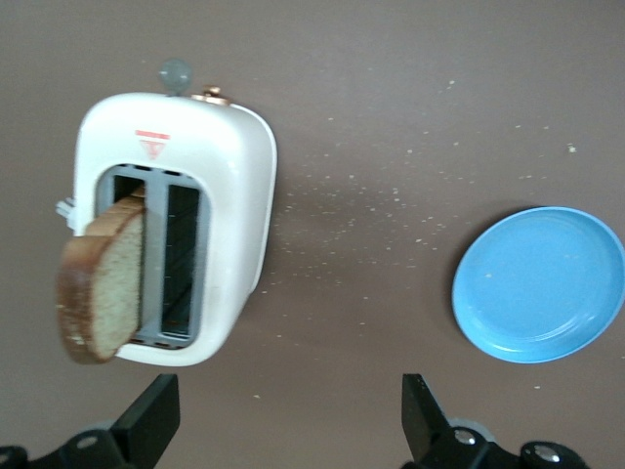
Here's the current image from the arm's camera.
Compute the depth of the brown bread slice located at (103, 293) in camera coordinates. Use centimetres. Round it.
24 centimetres from the camera.
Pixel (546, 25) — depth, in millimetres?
Around 383 millimetres.
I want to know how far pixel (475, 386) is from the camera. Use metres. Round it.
Estimated at 0.51 metres.
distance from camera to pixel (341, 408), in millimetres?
Close to 525 millimetres.
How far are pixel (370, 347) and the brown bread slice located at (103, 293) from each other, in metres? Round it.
They're about 0.34 metres apart.
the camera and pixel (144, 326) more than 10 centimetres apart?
Yep.
